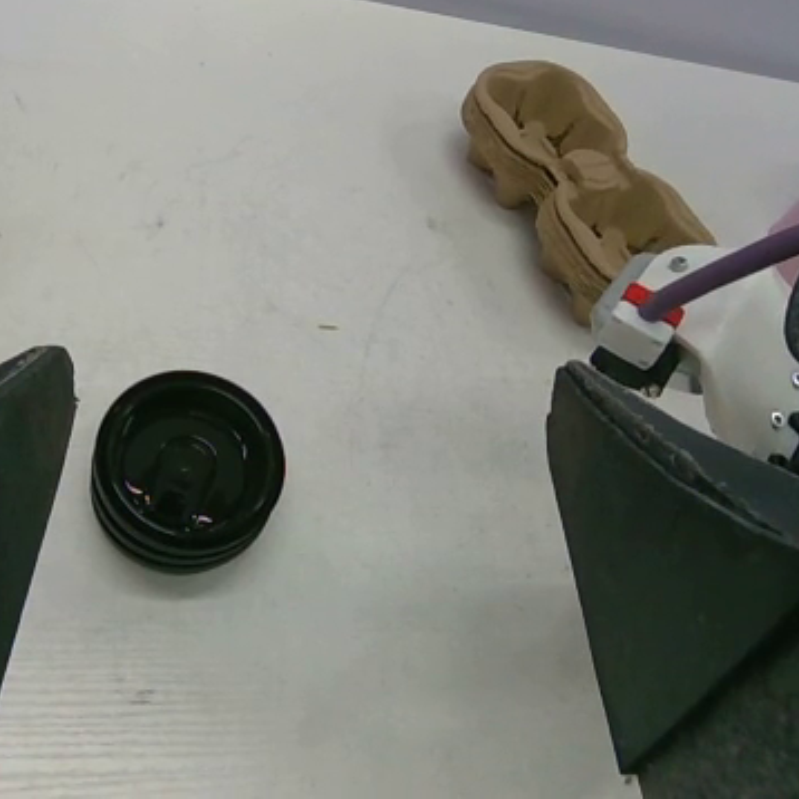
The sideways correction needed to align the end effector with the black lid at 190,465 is 66 millimetres to the left.
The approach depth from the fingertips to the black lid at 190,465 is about 112 millimetres.
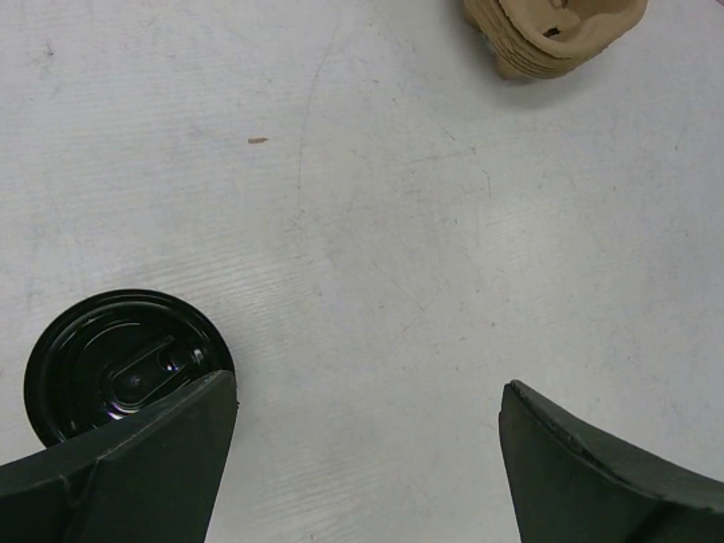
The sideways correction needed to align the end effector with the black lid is 124 millimetres to the left.
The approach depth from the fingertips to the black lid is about 74 millimetres.
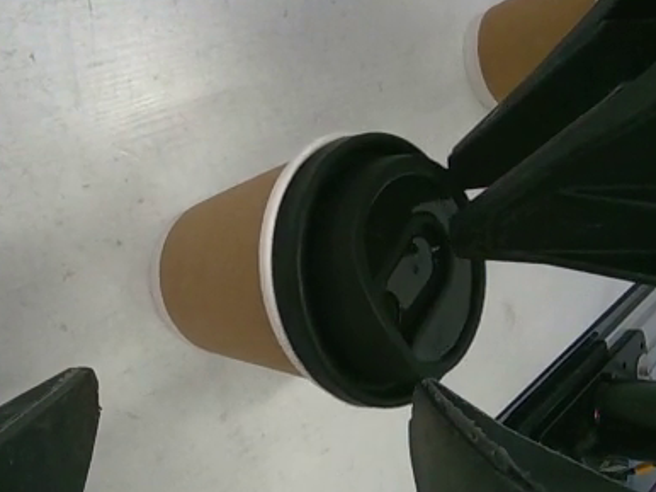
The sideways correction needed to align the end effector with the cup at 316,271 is 17 millimetres to the right.
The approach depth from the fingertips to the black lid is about 42 millimetres.
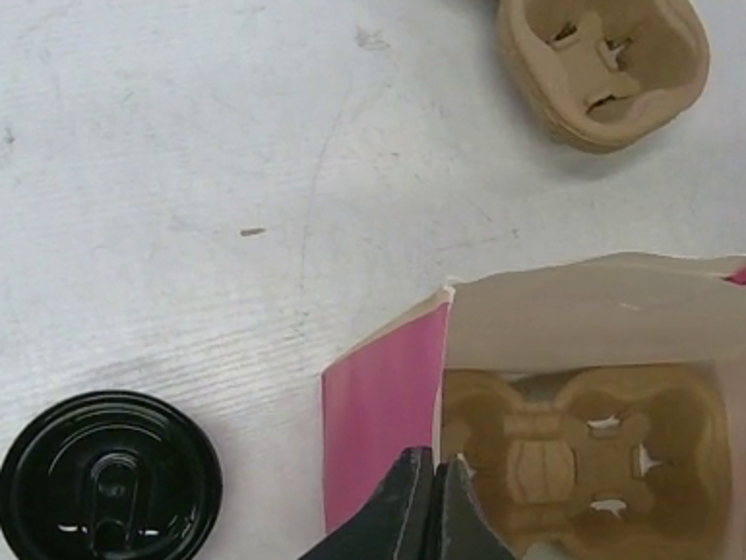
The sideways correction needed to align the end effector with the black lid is 153 millimetres to the left.
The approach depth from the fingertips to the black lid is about 98 millimetres.
